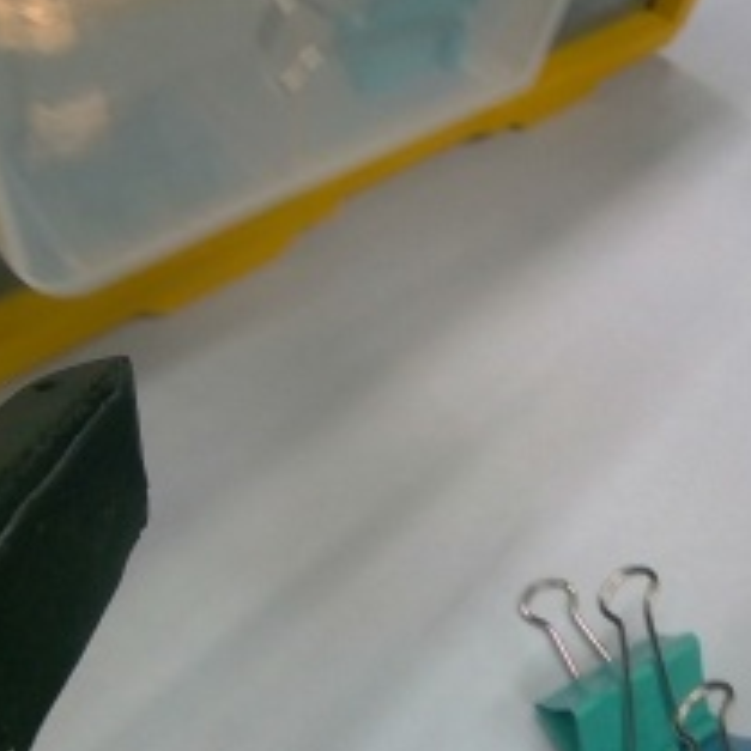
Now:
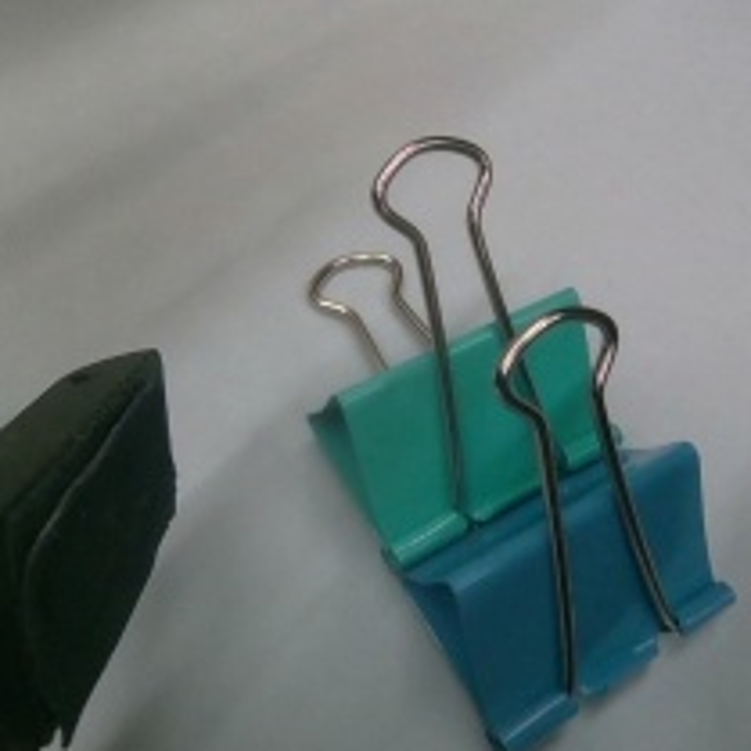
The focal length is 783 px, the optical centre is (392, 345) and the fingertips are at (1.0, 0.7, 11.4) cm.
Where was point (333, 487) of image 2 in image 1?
[547, 749]
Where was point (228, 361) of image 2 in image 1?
[475, 655]
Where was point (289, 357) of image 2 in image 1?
[512, 655]
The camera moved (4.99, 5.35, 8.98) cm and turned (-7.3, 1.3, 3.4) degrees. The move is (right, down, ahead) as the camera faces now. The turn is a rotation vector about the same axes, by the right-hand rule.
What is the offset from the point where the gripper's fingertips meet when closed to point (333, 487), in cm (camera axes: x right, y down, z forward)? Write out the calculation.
Same point in image 1: (547, 749)
Lens distortion: small
Without the rotation = (547, 749) rotated by (7.3, -1.3, -3.4) degrees = (540, 620)
Shift in x = 540 - 333 = 207 px
Pixels from centre = 540 - 392 = 148 px
Depth = (focal length * move right - pixels from centre * move ahead) / shift = (783 * 4.99 - 148 * 8.98) / 207 = (3907.17 - 1329.04) / 207 = 2578.13 / 207 = 12.5 cm
Right of the camera = (x - centre x) * depth / focal length = (333 - 392) * 12.5 / 783 = -0.9 cm
Down from the camera = (y - centre y) * depth / focal length = (487 - 345) * 12.5 / 783 = 2.3 cm
From the fingertips = (right, down, depth) - fingertips = (-0.9, 2.3, 12.5) - (1.0, 0.7, 11.4) = (-1.9, 1.6, 1.1) cm
Between the fingers? no
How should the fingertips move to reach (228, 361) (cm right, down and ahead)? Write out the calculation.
Same point in image 1: (475, 655)
Lens distortion: small
Without the rotation = (475, 655) rotated by (7.3, -1.3, -3.4) degrees = (469, 539)
Shift in x = 469 - 228 = 241 px
Pixels from centre = 469 - 392 = 77 px
Depth = (focal length * move right - pixels from centre * move ahead) / shift = (783 * 4.99 - 77 * 8.98) / 241 = (3907.17 - 691.46) / 241 = 3215.71 / 241 = 13.3 cm
Right of the camera = (x - centre x) * depth / focal length = (228 - 392) * 13.3 / 783 = -2.8 cm
Down from the camera = (y - centre y) * depth / focal length = (361 - 345) * 13.3 / 783 = 0.3 cm
From the fingertips = (right, down, depth) - fingertips = (-2.8, 0.3, 13.3) - (1.0, 0.7, 11.4) = (-3.8, -0.4, 1.9) cm
Between the fingers? no
